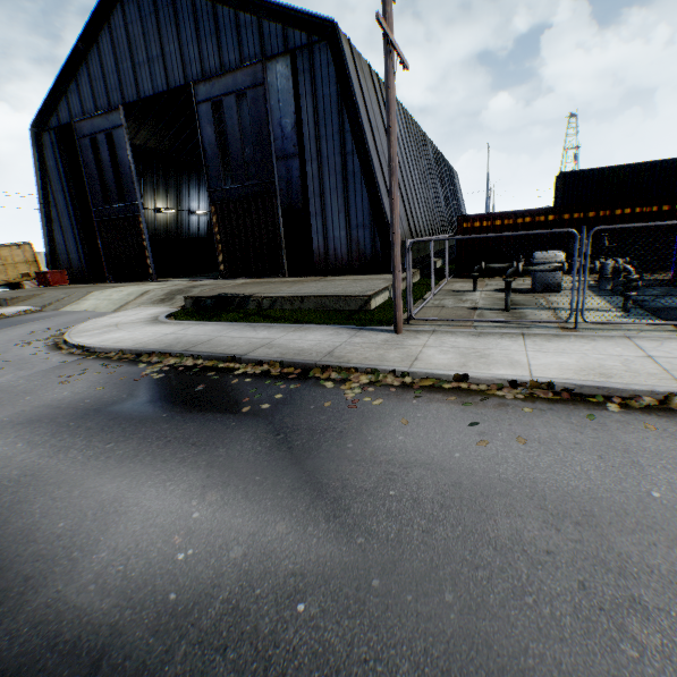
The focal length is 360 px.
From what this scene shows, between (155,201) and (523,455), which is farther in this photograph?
(155,201)

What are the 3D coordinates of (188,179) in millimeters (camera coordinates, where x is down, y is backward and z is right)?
(-16795, -37826, -15819)

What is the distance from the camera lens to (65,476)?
14.4ft

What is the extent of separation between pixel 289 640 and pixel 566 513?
2553mm

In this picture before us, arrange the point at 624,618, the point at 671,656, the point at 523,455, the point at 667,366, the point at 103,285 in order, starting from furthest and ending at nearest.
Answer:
1. the point at 103,285
2. the point at 667,366
3. the point at 523,455
4. the point at 624,618
5. the point at 671,656

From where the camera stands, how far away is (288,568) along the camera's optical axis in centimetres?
295

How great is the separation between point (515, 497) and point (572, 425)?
5.80 ft

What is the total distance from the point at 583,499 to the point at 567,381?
250cm

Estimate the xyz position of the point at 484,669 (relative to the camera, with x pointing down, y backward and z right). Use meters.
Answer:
(1.95, -2.20, 0.86)

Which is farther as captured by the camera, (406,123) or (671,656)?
(406,123)

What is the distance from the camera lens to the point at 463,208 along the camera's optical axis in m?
55.7

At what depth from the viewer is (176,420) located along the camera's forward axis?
564 cm

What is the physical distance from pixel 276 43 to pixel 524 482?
824 inches

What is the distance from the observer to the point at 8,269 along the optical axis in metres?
33.4

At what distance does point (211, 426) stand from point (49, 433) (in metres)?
2.53

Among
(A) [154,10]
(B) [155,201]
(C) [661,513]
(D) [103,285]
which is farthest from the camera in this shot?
(B) [155,201]

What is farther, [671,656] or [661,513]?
[661,513]

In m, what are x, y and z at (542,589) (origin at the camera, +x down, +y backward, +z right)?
(1.79, -2.65, 1.46)

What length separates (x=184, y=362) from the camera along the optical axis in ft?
27.7

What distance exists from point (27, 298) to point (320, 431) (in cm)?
2490

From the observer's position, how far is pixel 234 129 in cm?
1881

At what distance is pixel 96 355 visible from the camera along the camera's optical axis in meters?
9.69

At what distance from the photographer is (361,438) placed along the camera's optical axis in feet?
15.6
